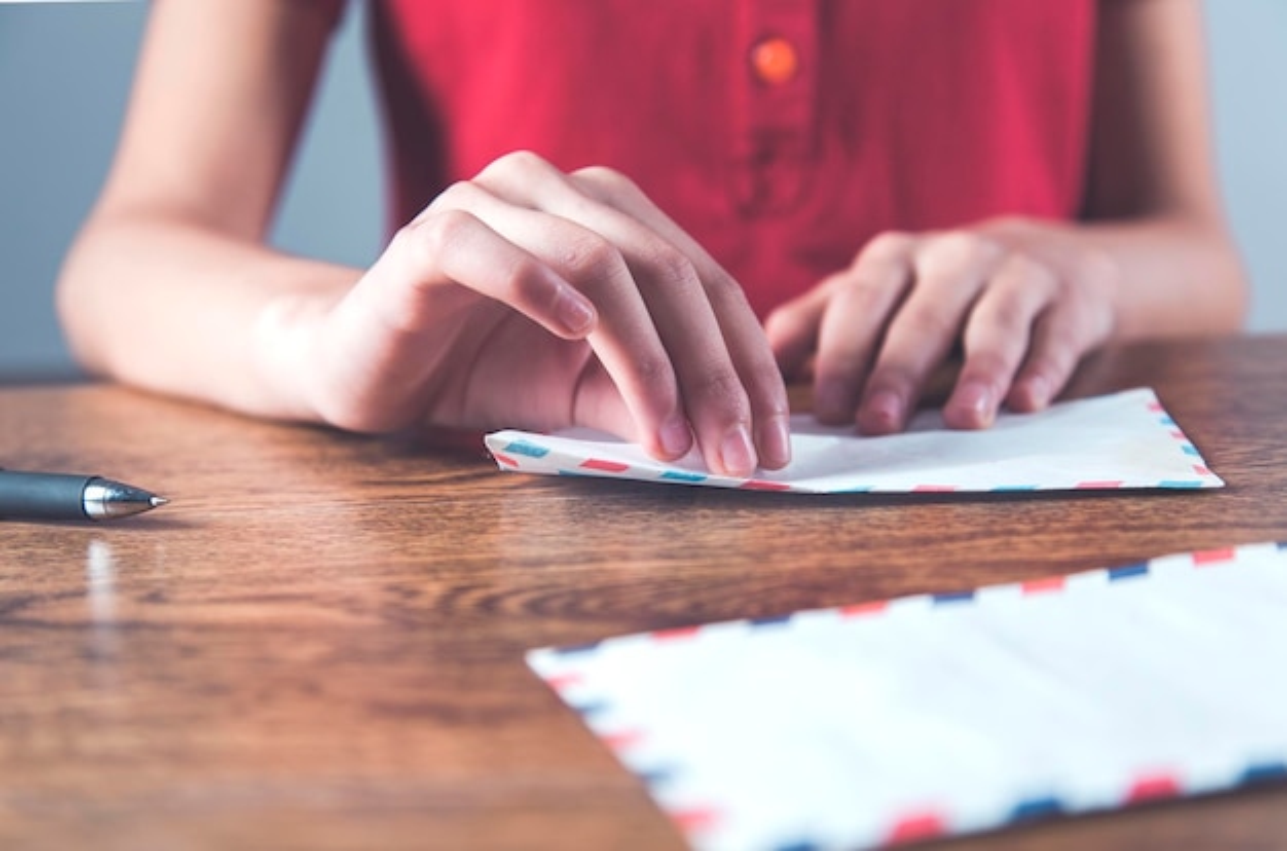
wondering how long the white envelope located at (917, 451) is
Reply in plain English. -> It's 21.0 cm long.
